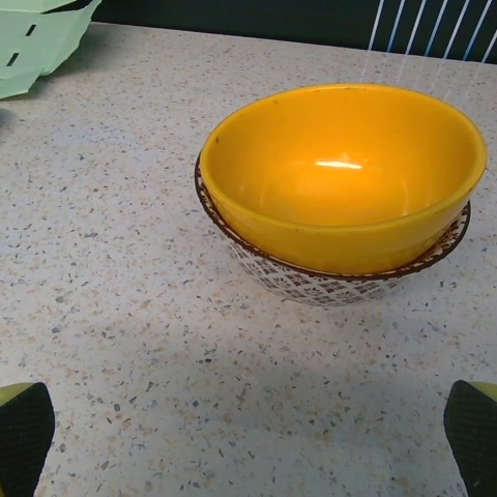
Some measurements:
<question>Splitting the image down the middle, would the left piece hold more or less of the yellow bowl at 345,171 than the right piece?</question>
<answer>Less</answer>
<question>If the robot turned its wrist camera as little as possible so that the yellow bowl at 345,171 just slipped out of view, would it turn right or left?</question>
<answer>Left</answer>
